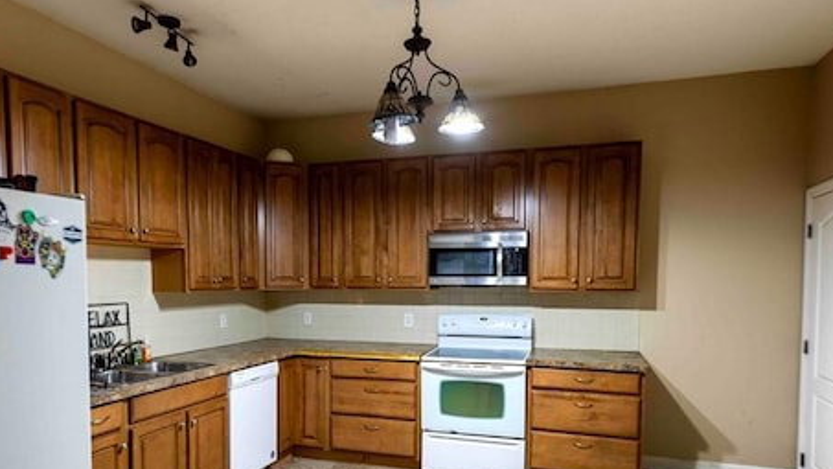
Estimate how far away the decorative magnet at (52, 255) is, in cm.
173.4
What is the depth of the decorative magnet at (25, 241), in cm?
165.7
